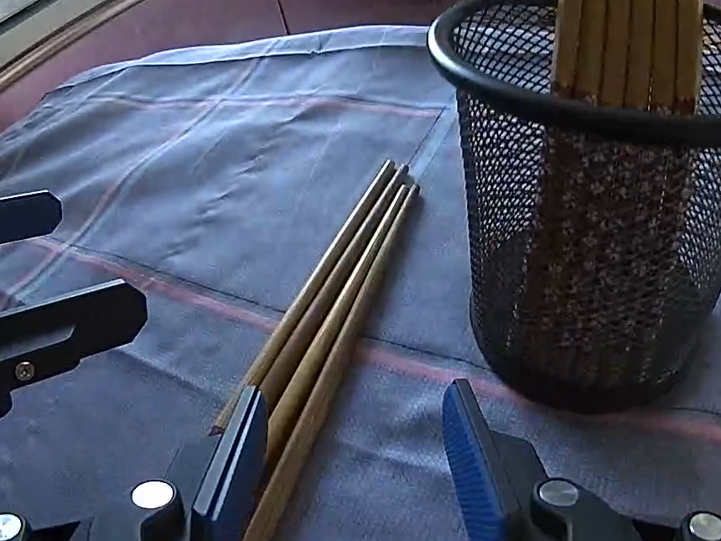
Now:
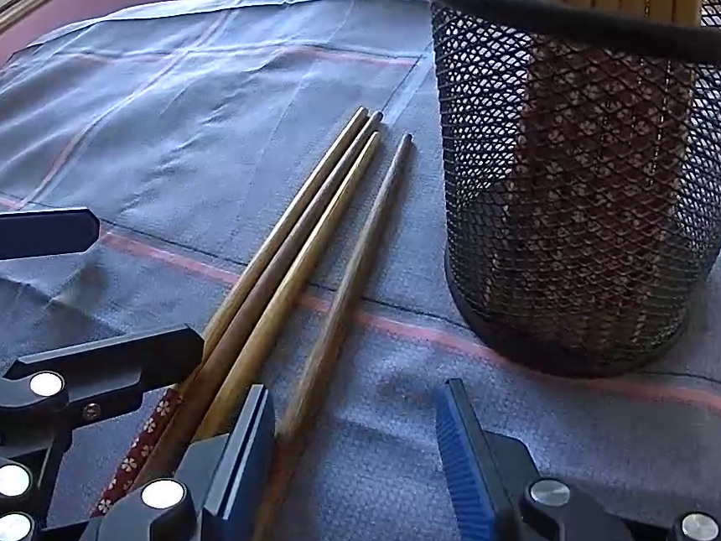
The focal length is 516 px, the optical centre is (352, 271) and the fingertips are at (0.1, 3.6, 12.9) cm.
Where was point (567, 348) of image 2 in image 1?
[580, 387]
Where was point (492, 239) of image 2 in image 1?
[512, 289]
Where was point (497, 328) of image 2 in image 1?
[517, 369]
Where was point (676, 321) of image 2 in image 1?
[680, 359]
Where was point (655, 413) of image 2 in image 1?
[660, 445]
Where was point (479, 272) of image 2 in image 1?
[501, 320]
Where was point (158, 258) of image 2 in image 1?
[201, 305]
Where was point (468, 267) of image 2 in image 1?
[490, 315]
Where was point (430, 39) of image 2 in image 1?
[453, 99]
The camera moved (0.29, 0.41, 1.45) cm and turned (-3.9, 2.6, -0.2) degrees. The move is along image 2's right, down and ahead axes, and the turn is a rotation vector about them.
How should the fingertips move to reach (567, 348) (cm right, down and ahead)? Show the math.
Match in image 1: (580, 387)
Lens distortion: too large to triangulate
Estimated depth ≈ 12.0 cm
Right of the camera ≈ 5.4 cm
Down from the camera ≈ 1.9 cm
From the fingertips = (right, down, depth) − fingertips = (5.4, 1.9, 12.0) − (0.1, 3.6, 12.9) = (5.3, -1.7, -0.9) cm
If I closed now, would that point be between the fingertips? no
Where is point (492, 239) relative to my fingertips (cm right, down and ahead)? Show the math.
Match in image 1: (512, 289)
Lens distortion: too large to triangulate
Estimated depth ≈ 11.4 cm
Right of the camera = (x − centre x) × depth / focal length = (492 − 352) × 11.4 / 516 = 3.1 cm
Down from the camera = (y − centre y) × depth / focal length = (239 − 271) × 11.4 / 516 = -0.7 cm
From the fingertips = (right, down, depth) − fingertips = (3.1, -0.7, 11.4) − (0.1, 3.6, 12.9) = (3.0, -4.3, -1.5) cm
If I closed now, would that point be between the fingertips? no
